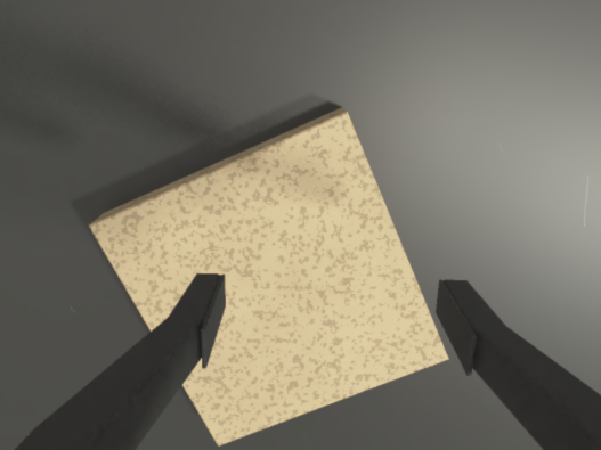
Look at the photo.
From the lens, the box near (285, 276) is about 26.4 centimeters away.
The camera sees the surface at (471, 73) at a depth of 25.6 centimeters.
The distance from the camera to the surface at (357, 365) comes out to 28.1 centimeters.
